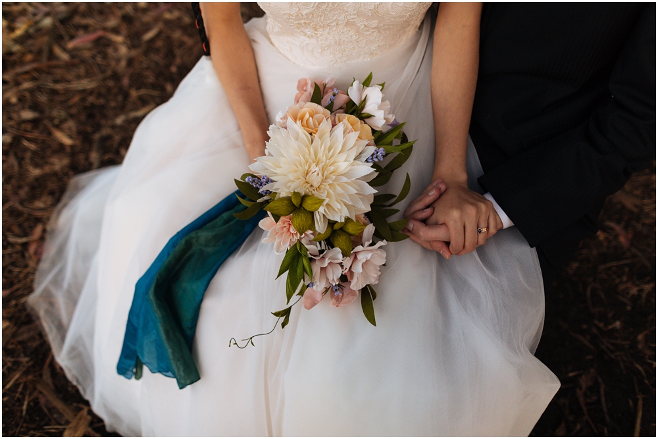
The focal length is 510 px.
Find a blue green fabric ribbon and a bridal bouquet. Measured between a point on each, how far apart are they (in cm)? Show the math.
Blue green fabric ribbon: pixel (179, 293), depth ~ 87.5 cm
Bridal bouquet: pixel (329, 191), depth ~ 66.6 cm
Difference in the image plane ~ 30.5 cm
Depth difference = 87.5 - 66.6 = 20.9 cm
Straight-line distance = sqrt(difference in the image plane**2 + depth difference**2) = sqrt(30.5**2 + 20.9**2) = 37.0 cm
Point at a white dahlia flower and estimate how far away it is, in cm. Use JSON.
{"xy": [319, 168], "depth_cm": 66.5}
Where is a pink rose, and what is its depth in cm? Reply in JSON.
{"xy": [281, 233], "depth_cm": 71.0}
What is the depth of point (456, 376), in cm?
79.6
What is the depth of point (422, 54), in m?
1.015
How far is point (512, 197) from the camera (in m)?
0.890
